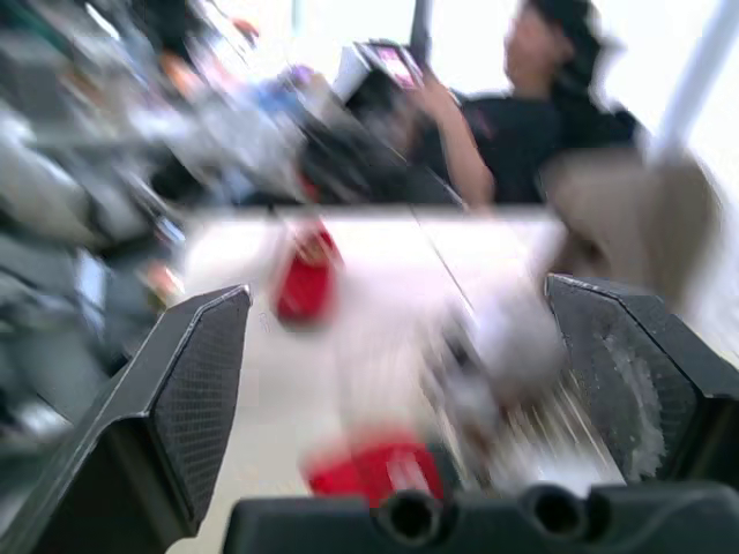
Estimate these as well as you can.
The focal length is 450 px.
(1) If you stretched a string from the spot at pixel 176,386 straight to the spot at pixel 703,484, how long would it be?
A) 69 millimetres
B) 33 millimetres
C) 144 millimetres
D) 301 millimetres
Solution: A
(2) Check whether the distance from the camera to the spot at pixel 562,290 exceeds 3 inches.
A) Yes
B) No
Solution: A
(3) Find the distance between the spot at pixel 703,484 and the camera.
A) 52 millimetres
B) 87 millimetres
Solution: A
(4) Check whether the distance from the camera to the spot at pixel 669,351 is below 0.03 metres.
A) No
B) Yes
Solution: A
